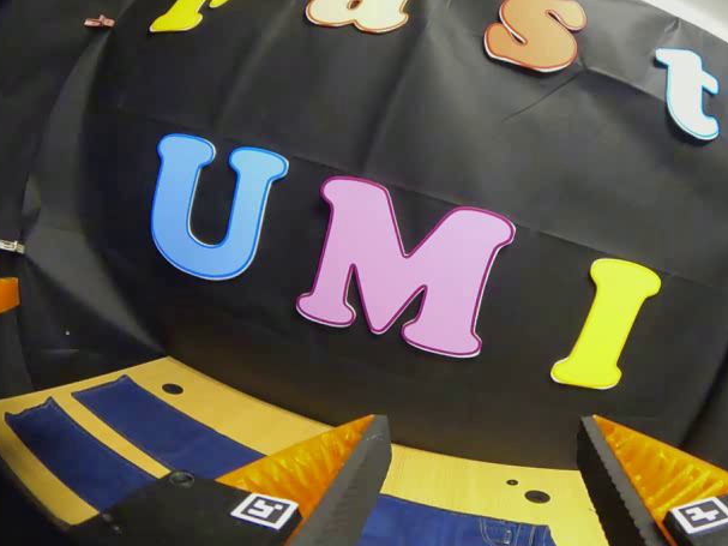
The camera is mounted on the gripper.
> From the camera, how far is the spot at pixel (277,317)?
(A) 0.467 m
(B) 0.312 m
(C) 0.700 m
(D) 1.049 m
(C)
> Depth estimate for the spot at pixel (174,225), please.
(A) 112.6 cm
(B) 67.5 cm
(B)
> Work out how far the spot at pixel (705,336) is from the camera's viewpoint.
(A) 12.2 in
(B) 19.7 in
(B)
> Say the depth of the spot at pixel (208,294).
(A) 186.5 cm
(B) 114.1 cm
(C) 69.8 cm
(C)
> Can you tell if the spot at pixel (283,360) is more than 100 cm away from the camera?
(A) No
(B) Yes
(A)
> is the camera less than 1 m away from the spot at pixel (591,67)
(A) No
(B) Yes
(B)
